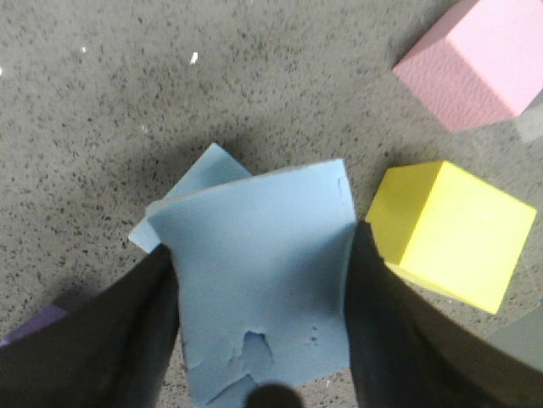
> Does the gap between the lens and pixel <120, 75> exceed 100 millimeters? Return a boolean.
true
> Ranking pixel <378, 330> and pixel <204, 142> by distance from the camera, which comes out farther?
pixel <204, 142>
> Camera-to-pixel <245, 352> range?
~118 millimeters
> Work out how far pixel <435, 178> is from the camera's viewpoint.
~213 millimeters
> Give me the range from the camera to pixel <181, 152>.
~246 millimeters
